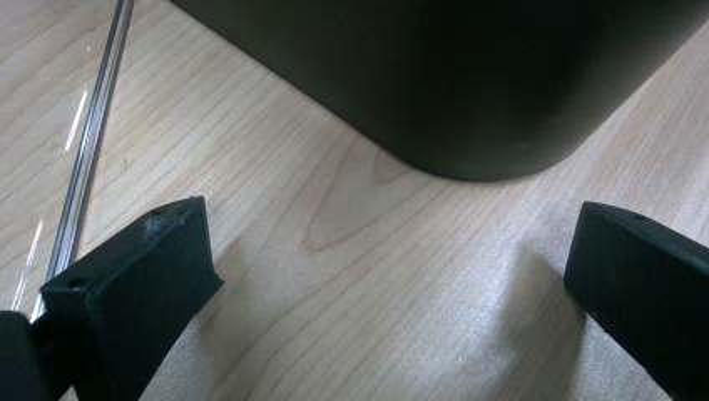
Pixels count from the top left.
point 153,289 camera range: 6.5 cm
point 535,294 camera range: 9.4 cm
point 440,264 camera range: 9.7 cm
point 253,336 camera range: 8.9 cm
